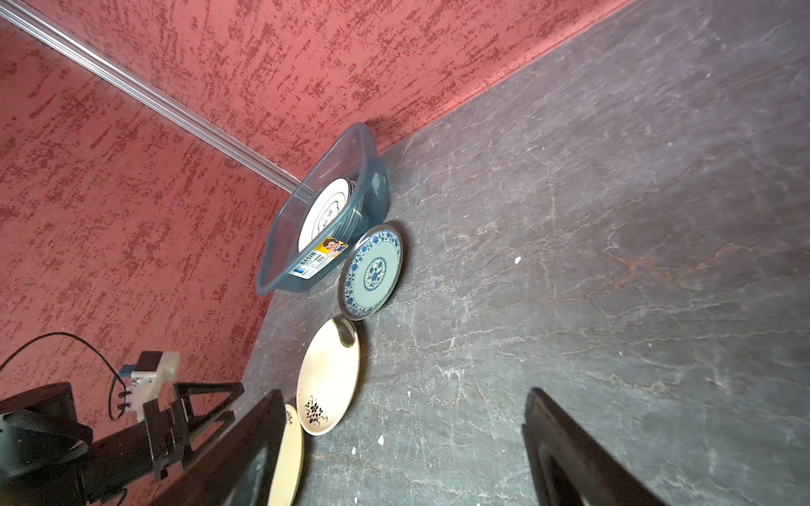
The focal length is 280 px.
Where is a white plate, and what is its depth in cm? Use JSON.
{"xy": [333, 197], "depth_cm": 62.2}
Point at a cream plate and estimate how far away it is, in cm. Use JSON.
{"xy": [330, 367], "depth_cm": 43.9}
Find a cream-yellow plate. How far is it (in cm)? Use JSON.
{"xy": [291, 454], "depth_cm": 42.2}
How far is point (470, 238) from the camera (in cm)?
34.9
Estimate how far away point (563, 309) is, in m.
0.24
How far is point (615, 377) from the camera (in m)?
0.20
